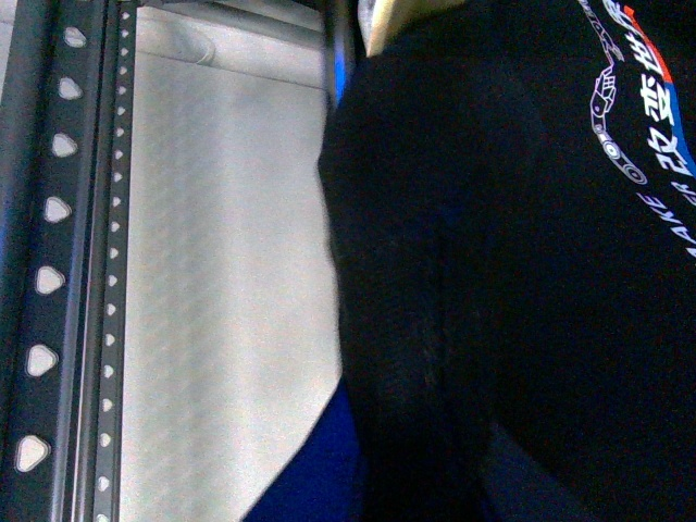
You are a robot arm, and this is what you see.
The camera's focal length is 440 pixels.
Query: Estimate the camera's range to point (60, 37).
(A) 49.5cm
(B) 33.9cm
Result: (B)
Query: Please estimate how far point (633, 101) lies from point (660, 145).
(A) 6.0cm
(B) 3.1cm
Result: (B)
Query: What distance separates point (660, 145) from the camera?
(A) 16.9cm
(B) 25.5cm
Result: (B)
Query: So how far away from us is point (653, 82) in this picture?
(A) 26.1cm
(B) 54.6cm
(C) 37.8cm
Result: (A)
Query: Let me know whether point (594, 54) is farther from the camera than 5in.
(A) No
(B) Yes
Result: (B)
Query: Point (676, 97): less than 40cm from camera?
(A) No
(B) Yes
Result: (B)
